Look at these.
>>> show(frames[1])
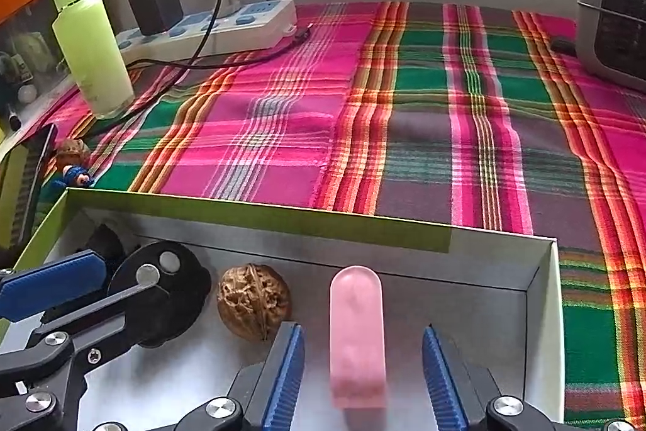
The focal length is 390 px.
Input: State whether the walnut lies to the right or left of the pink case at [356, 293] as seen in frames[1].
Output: left
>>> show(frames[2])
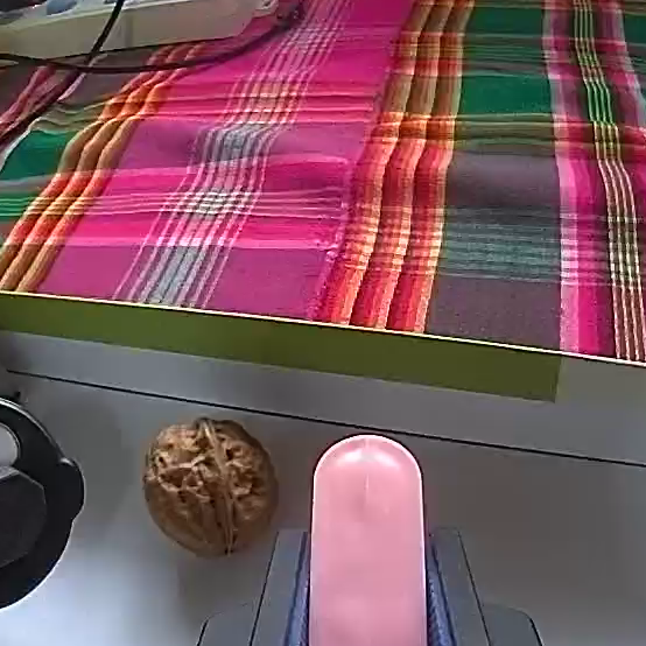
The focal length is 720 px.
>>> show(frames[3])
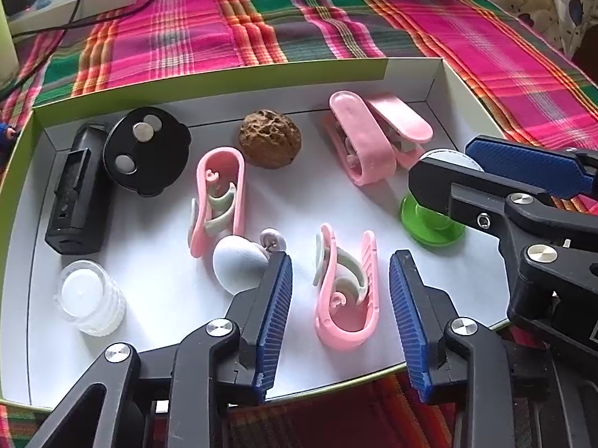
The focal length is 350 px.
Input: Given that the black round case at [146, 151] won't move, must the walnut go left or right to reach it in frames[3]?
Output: left
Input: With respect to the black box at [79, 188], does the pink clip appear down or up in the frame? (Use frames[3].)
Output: down
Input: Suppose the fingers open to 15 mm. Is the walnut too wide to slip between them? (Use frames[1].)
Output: yes
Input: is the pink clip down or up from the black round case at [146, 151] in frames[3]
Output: down
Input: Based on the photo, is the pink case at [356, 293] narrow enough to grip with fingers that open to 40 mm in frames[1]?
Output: yes
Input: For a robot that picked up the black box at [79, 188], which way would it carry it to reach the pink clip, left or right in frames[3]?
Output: right
